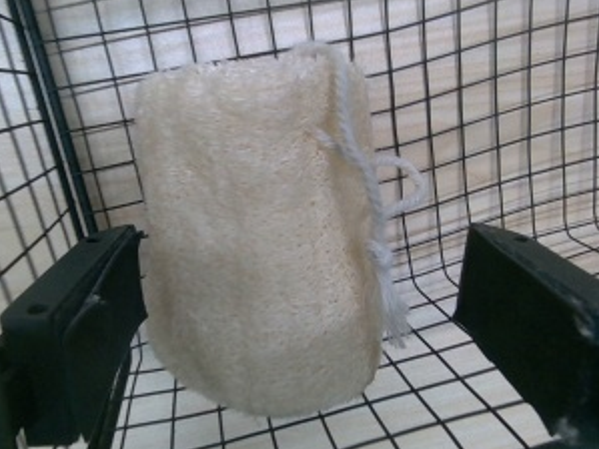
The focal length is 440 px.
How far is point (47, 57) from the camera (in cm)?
13.0
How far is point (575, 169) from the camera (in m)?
0.169
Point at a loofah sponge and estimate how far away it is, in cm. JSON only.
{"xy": [263, 289], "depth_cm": 9.1}
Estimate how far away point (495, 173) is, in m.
0.164
